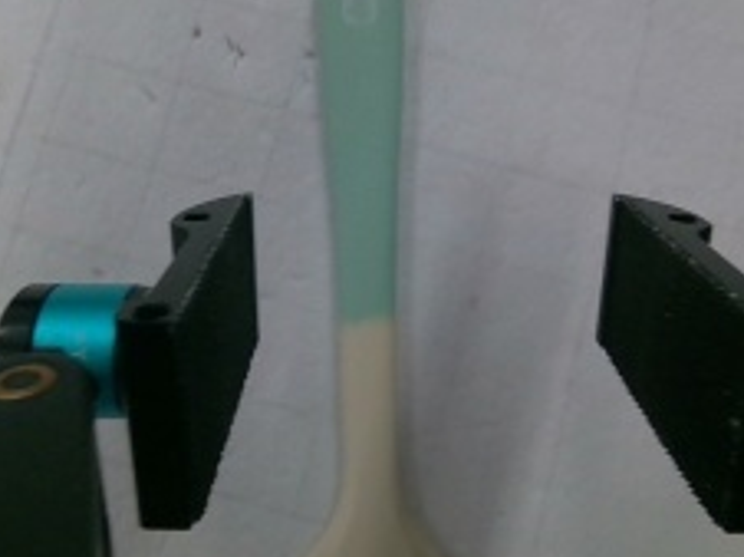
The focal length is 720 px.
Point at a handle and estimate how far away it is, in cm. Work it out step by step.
Location: (360, 18)
Opposite edges: (320, 77), (403, 77)
Span in pixels = 403 − 320 = 83 px
Actual span ≈ 1.7 cm
Depth = focal length × actual span ÷ span in pixels = 720 × 1.7 ÷ 83 = 14.7 cm
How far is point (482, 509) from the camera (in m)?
0.142
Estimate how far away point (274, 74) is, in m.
0.154
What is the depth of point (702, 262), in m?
0.081
